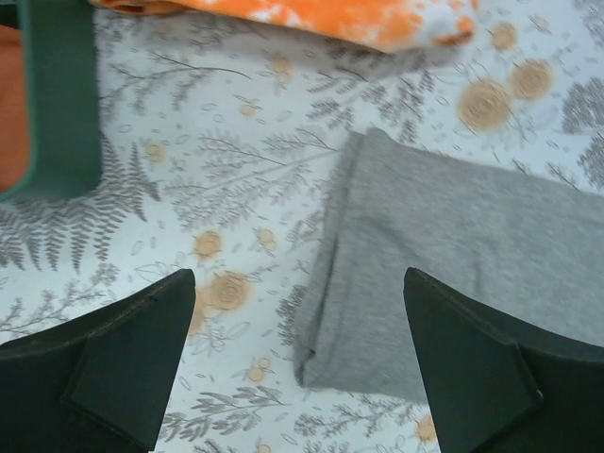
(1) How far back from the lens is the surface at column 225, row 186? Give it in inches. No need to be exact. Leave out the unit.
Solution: 11
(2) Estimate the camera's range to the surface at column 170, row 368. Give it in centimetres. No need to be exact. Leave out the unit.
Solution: 12
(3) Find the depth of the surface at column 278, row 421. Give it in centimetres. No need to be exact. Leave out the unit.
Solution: 28
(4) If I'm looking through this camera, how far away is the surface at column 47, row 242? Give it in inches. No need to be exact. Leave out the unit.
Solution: 11
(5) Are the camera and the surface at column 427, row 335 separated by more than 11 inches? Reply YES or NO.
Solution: NO
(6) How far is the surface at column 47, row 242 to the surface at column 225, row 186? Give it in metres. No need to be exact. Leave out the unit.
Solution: 0.15
